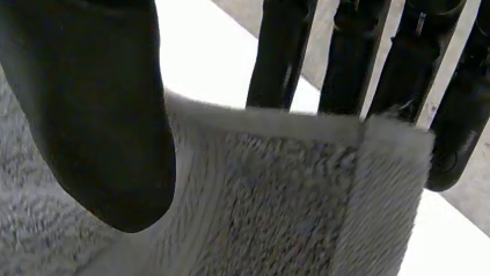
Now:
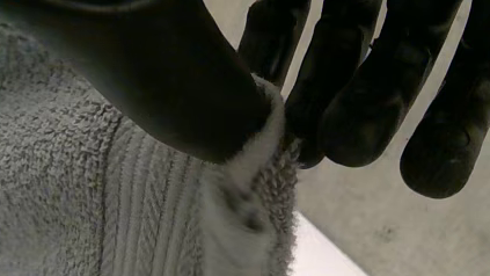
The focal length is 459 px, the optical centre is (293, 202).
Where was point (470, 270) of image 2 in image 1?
out of view
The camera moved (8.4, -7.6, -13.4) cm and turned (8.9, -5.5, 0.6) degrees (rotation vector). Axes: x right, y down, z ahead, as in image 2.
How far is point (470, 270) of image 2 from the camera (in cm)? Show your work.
In image 1: out of view, so can't triangulate
Depth by eye: about 63.8 cm
